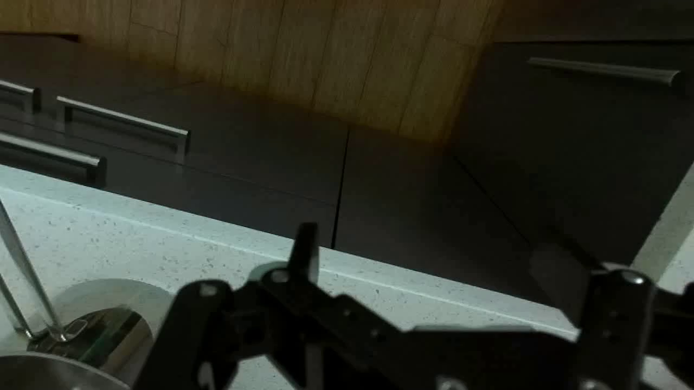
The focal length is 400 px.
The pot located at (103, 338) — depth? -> 283 mm
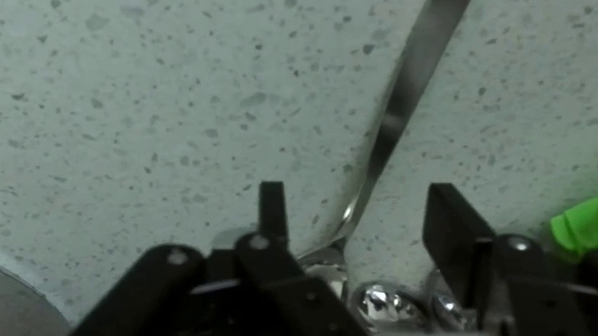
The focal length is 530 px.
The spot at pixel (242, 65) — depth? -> 165 mm
